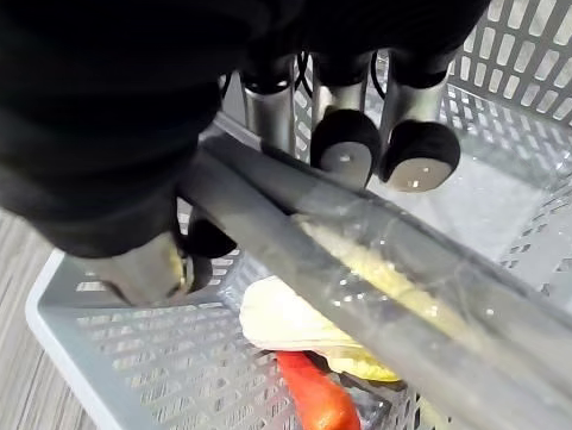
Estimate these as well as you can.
<question>Can you tell if the point at (221, 210) is closer to the camera than the point at (245, 428)?
(A) No
(B) Yes</question>
<answer>(B)</answer>
<question>Less than 0.03m from the camera: is that where the point at (36, 205) is?
(A) No
(B) Yes</question>
<answer>(A)</answer>
<question>How do the point at (189, 187) and the point at (470, 412) compare, which is closer to the camera?
(A) the point at (470, 412)
(B) the point at (189, 187)</question>
<answer>(A)</answer>
<question>Tell me the distance from the viewpoint to the point at (320, 193).
(A) 0.129m
(B) 0.204m
(C) 0.323m
(D) 0.081m</question>
<answer>(D)</answer>
<question>Estimate the true distance between the point at (221, 210) and the point at (320, 193).
(A) 0.024m
(B) 0.043m</question>
<answer>(A)</answer>
<question>How far away does the point at (514, 153) sit from the point where this was shot?
(A) 0.339m
(B) 0.171m</question>
<answer>(A)</answer>
